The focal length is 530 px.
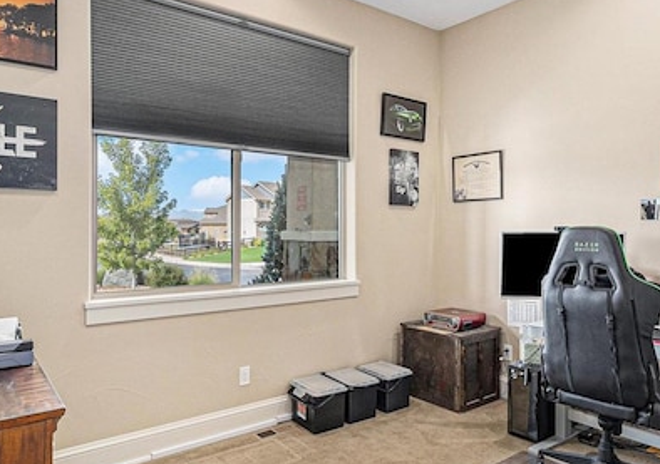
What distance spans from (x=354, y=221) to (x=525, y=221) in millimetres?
1210

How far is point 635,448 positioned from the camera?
2.87 metres

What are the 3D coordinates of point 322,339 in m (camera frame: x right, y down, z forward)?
(-0.04, 0.75, 3.63)

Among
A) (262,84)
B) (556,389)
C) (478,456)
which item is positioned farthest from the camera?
(262,84)

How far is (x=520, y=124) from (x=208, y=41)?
2.14 meters

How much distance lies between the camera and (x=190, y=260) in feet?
10.6

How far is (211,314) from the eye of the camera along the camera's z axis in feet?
10.3

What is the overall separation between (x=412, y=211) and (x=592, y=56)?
1631 mm

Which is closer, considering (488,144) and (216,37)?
(216,37)

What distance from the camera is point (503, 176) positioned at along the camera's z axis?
381cm

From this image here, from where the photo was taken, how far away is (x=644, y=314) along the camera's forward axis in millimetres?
2071

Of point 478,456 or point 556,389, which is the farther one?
point 478,456

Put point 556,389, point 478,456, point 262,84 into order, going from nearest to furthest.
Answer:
1. point 556,389
2. point 478,456
3. point 262,84

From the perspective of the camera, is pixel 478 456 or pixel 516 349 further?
pixel 516 349

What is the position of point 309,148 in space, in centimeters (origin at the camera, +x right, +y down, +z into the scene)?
(-13, -56, 361)

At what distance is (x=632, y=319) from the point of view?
2064 mm

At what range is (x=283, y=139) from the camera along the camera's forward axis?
138 inches

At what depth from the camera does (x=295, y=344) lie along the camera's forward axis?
3500 millimetres

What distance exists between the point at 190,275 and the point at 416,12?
2.53 m

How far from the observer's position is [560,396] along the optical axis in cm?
237

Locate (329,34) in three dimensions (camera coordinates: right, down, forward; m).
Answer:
(0.01, -1.34, 3.68)

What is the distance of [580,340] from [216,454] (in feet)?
6.62

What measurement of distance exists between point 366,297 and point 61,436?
2.06 metres
